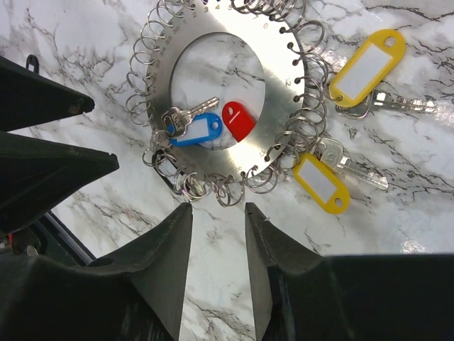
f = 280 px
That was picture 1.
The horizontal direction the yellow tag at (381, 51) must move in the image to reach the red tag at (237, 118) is left.
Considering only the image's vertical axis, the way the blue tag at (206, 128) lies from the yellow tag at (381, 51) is down.
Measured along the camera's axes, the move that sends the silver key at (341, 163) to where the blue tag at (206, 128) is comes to 9.2 cm left, 2.9 cm up and 4.0 cm forward.
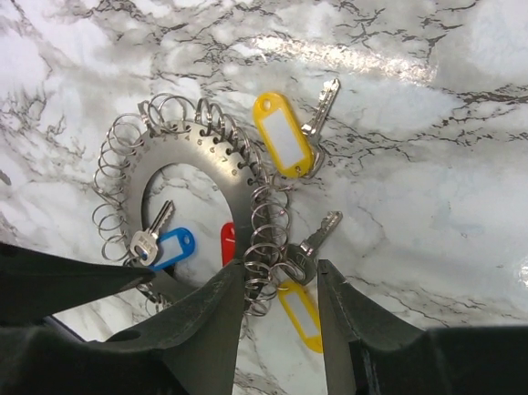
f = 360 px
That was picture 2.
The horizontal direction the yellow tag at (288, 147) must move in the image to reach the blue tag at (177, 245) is left.
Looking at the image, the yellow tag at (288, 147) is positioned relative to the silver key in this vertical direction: up.
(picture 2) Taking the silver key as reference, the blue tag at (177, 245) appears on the left side in the photo.
